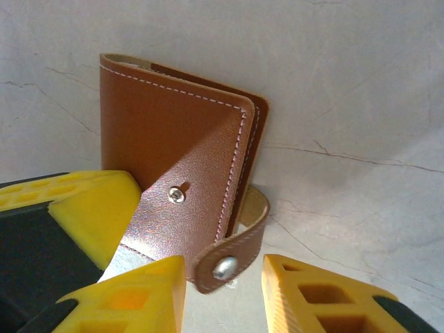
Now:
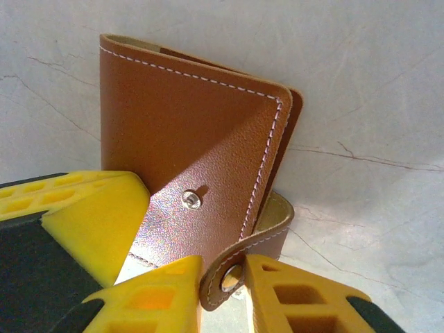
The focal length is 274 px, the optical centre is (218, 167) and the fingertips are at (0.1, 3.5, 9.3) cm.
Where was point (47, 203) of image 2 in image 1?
[53, 195]
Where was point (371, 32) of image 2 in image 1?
[337, 46]
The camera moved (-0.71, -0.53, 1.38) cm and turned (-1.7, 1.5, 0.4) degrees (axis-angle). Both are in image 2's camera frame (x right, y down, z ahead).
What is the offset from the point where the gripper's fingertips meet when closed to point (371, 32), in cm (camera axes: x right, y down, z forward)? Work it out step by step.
Match in image 1: (337, 46)
Lens distortion: small
Corrected for the turn = (337, 46) rotated by (1.7, -1.5, -0.4) degrees = (329, 37)
Shift in x = 329 - 371 = -42 px
Pixels from centre = 329 - 218 = 111 px
Depth = (focal length · move right - pixels from centre · move ahead) / shift = (274 · (-0.71) - 111 · 1.38) / (-42) = (-194.54 - 153.18) / (-42) = -347.72 / (-42) = 8.3 cm
Right of the camera = (x - centre x) · depth / focal length = (371 - 218) · 8.3 / 274 = 4.6 cm
Down from the camera = (y - centre y) · depth / focal length = (32 - 167) · 8.3 / 274 = -4.1 cm
Offset = (right, down, depth) - fingertips = (4.6, -4.1, 8.3) - (0.1, 3.5, 9.3) = (4.5, -7.6, -1.0) cm
Would closing now pinch that exact spot? no
